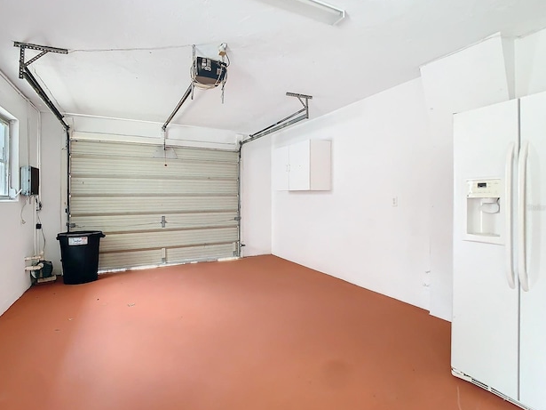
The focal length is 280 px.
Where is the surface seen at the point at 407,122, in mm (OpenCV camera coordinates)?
(1621, -995, 3405)

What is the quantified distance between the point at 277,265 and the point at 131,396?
3.81m

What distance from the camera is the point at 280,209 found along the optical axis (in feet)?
20.6

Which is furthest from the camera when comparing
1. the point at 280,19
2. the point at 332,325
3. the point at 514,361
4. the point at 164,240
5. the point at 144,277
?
the point at 164,240

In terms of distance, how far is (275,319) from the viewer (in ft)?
9.92

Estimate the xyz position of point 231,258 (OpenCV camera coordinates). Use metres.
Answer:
(-0.91, 1.16, 6.17)

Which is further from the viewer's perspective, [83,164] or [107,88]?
[83,164]

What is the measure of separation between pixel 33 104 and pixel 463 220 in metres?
5.59

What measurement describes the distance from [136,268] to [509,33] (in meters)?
6.00

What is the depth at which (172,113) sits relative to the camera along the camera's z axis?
467 cm

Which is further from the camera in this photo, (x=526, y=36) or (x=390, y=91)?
(x=390, y=91)

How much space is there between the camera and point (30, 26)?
7.57ft

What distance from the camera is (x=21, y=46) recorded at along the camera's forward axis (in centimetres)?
256

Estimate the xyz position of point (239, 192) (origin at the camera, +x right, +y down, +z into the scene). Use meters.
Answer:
(-0.75, -0.27, 6.30)

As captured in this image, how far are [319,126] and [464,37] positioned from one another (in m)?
2.67

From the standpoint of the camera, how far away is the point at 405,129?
344 centimetres

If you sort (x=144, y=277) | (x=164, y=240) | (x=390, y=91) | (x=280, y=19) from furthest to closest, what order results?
(x=164, y=240), (x=144, y=277), (x=390, y=91), (x=280, y=19)

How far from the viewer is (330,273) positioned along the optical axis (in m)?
4.73

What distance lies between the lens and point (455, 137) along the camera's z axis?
202 cm

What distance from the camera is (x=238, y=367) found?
216 cm

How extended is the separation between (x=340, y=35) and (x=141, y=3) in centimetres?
154

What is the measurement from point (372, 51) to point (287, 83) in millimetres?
1106

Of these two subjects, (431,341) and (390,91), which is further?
(390,91)
